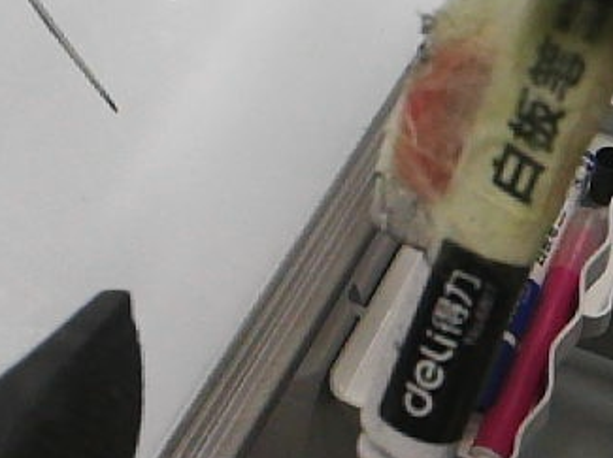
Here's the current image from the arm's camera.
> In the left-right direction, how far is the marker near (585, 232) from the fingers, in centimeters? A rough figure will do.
Right: 10cm
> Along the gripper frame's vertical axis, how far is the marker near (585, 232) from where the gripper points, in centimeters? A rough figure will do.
Down: 15cm
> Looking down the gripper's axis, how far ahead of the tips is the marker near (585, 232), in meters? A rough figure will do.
0.30m
